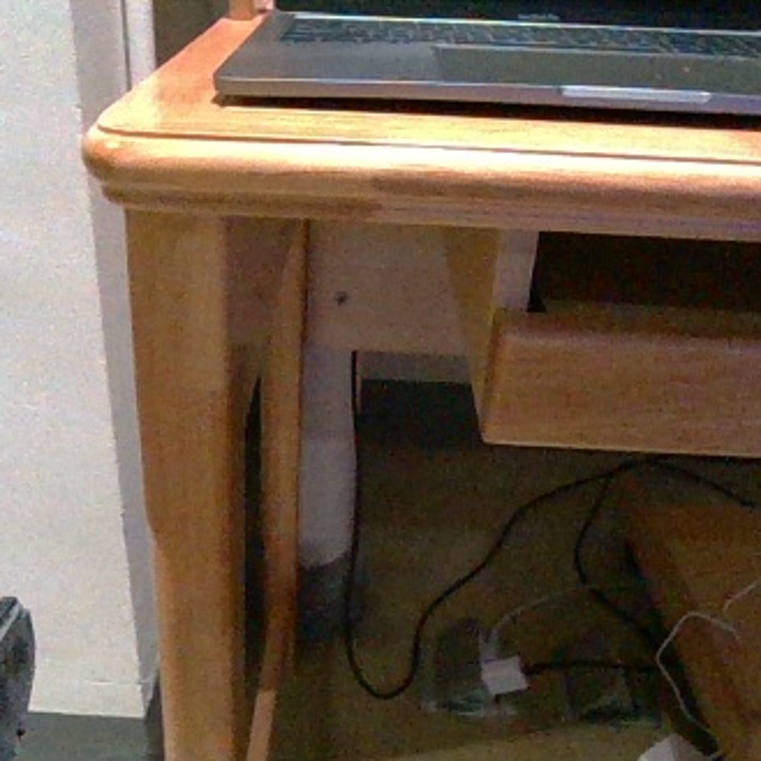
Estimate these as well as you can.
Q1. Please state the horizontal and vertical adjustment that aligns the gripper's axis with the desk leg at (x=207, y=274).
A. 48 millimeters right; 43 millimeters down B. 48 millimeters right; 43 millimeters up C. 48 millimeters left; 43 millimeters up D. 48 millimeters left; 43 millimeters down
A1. D.

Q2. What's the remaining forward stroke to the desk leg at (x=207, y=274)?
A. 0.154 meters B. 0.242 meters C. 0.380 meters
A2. B.

